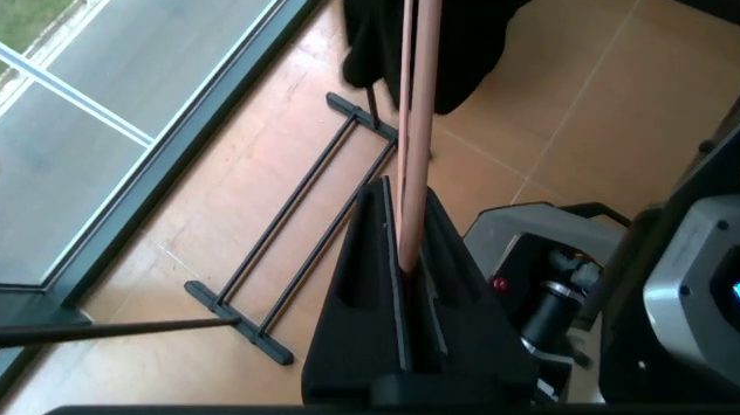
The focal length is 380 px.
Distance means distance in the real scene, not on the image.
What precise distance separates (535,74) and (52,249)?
1.66m

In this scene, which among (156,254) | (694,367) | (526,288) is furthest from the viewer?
(156,254)

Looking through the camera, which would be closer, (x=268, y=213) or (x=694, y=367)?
(x=694, y=367)

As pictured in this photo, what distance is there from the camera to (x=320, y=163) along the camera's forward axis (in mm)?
1263

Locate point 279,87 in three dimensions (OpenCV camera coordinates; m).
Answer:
(-0.327, -0.433, 1.364)

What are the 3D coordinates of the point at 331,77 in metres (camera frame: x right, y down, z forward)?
(-0.137, -0.462, 1.353)

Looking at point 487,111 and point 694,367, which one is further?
point 487,111

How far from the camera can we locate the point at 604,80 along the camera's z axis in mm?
1231

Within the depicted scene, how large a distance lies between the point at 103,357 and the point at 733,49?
7.284ft

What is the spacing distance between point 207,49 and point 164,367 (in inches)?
41.65

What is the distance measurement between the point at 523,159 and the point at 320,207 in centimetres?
65.9

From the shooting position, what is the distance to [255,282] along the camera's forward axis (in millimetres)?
1185

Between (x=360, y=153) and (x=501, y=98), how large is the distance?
19.52 inches

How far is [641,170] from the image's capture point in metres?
1.15

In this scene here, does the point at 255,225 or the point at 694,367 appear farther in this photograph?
the point at 255,225

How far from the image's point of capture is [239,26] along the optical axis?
4.449 ft

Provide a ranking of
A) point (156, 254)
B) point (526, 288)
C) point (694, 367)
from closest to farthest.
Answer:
point (694, 367) < point (526, 288) < point (156, 254)

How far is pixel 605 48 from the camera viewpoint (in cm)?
125.9

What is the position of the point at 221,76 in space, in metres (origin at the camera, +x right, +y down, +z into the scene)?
(-0.527, -0.466, 1.345)

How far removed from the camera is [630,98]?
3.960 feet

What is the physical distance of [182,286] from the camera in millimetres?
1209

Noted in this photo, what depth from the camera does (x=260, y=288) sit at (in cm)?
117.9

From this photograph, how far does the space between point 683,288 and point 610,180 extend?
100.8 cm
